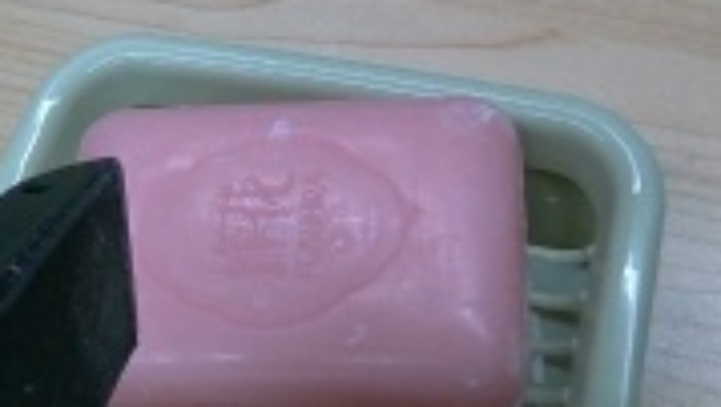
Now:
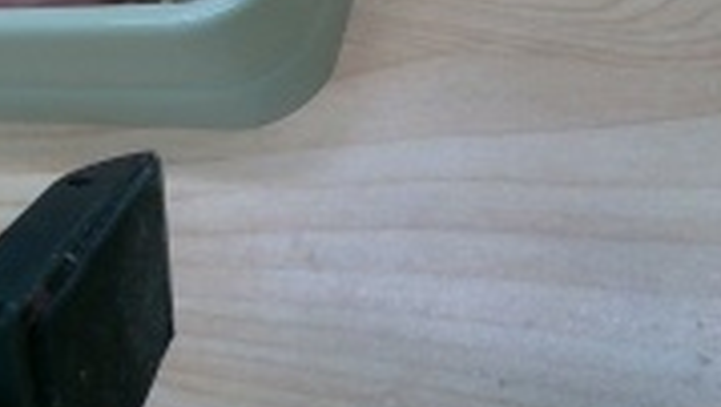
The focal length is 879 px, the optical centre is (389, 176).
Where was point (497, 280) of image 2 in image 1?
out of view
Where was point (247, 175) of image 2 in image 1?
out of view
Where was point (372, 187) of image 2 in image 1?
out of view
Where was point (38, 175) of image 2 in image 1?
out of view
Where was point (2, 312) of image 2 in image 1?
on the gripper
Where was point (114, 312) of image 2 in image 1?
on the gripper
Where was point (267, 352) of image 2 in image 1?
out of view
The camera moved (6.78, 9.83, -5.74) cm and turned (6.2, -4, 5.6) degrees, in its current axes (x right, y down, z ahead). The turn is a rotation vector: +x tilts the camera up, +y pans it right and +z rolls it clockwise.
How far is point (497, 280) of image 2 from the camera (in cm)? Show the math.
Same point in image 1: out of view, so can't triangulate
Estimated depth ~ 16.2 cm
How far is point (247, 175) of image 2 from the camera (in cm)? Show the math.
Same point in image 1: out of view, so can't triangulate
Estimated depth ~ 18.9 cm
